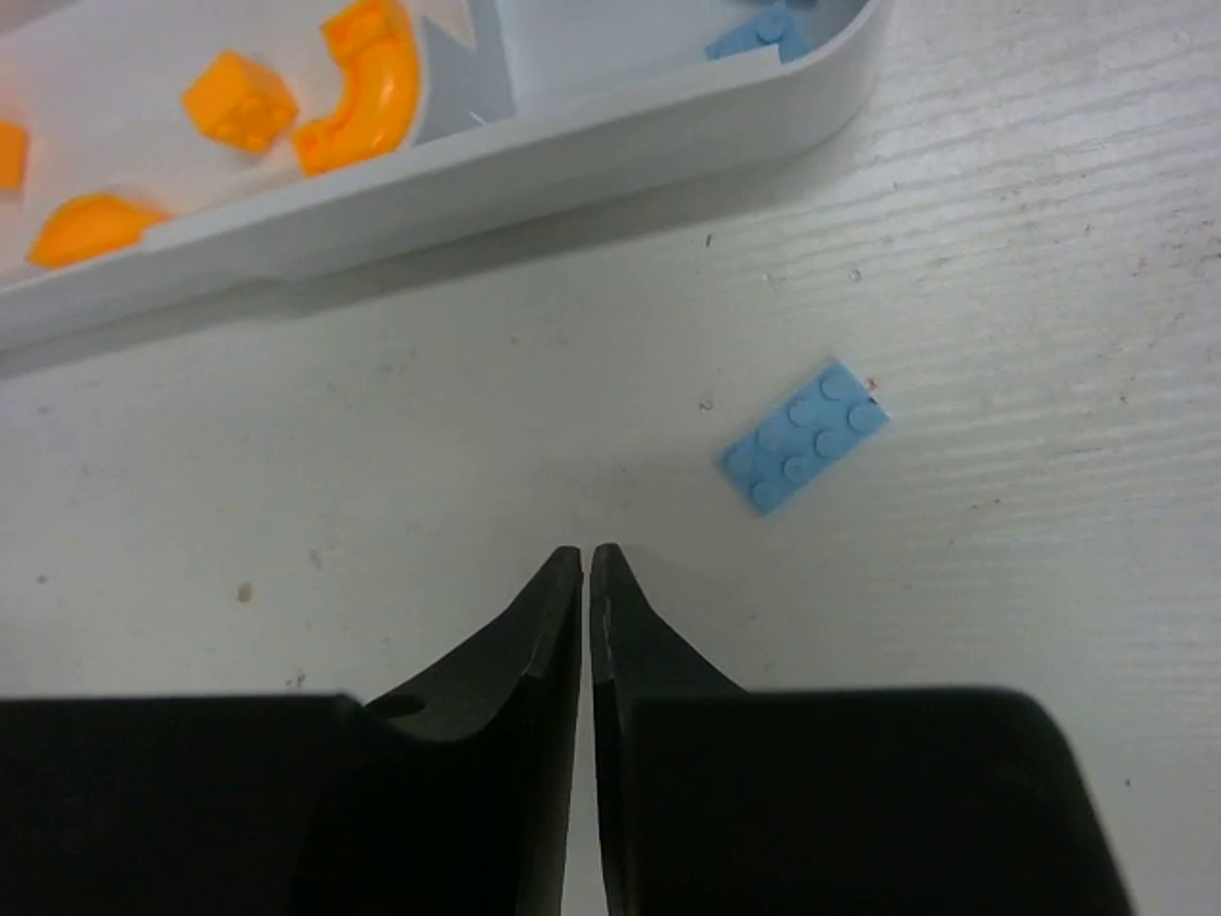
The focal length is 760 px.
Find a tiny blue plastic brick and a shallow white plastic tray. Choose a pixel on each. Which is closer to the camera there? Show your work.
Tiny blue plastic brick: at (832, 415), depth ≈ 14.7 cm
Shallow white plastic tray: at (624, 109), depth ≈ 10.9 cm
Compare the depths: 10.9 < 14.7
Answer: shallow white plastic tray
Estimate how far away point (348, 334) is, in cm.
17.6
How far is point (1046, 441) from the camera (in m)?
0.140
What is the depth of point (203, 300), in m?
0.184
